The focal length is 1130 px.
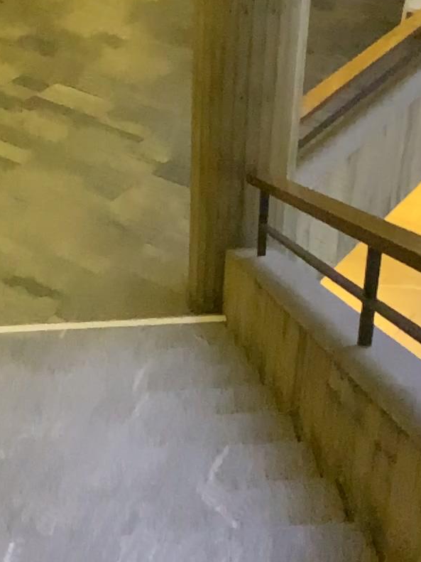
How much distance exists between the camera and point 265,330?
180 inches

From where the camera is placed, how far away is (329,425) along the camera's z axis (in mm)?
3655

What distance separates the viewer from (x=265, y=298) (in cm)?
456

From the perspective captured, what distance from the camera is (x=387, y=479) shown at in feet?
9.82

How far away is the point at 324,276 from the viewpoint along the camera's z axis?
14.0ft
